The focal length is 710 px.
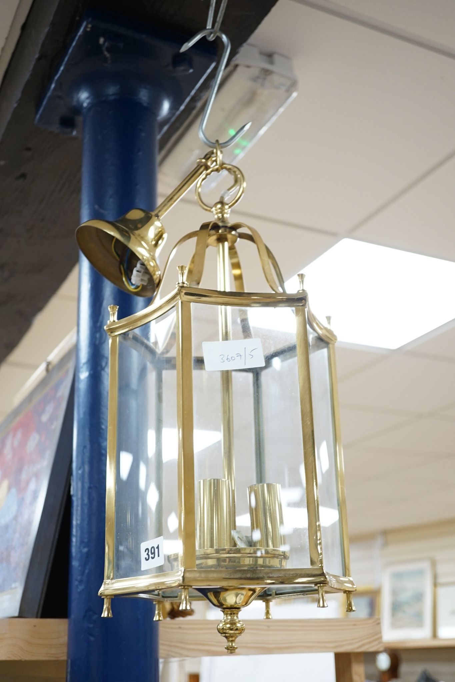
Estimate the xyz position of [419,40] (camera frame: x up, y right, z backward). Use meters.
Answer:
(0.62, 0.40, -1.47)

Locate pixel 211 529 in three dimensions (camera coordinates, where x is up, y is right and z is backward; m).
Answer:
(-0.16, -0.01, -0.61)

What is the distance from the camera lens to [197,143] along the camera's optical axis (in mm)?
1721

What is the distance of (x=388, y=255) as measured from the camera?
230 cm

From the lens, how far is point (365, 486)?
547 cm

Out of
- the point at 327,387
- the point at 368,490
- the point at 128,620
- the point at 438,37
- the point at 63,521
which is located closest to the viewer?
the point at 327,387

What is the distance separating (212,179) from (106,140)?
1.86ft

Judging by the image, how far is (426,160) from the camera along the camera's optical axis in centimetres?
184

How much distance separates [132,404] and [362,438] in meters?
3.60

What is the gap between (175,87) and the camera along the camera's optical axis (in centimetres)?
136

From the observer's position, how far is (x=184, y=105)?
1.46 m

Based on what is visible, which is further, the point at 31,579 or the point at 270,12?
the point at 270,12

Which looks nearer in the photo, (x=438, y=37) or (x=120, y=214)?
(x=120, y=214)

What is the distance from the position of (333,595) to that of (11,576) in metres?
7.70

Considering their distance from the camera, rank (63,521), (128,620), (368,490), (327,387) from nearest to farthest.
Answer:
(327,387) → (128,620) → (63,521) → (368,490)

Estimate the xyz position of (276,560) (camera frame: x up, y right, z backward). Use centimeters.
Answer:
(-19, 4, -61)

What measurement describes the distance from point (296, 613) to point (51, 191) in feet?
11.3

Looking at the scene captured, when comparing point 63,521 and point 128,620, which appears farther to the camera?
point 63,521

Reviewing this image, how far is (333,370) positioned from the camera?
782 millimetres

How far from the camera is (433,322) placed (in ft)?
8.96

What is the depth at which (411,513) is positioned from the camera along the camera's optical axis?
21.6 ft

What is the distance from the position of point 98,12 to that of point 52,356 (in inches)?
27.5

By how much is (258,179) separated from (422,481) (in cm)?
393
